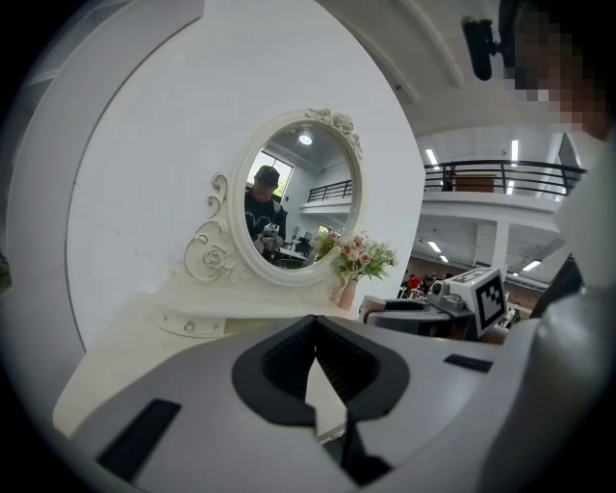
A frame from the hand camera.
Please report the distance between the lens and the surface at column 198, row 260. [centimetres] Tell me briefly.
It's 34.7 cm away.
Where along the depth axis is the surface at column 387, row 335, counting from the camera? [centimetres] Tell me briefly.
6.7 cm, roughly.
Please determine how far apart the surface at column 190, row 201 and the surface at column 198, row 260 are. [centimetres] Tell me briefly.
I'd say 16.5 cm.
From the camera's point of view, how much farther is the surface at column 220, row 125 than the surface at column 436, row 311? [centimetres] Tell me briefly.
I'd say 18.0 cm.
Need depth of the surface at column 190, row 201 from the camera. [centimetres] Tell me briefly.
Close to 32.5 cm.
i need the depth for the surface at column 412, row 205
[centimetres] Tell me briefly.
Depth: 96.1 cm.
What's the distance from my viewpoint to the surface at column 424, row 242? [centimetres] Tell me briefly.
Estimated at 402.5 cm.
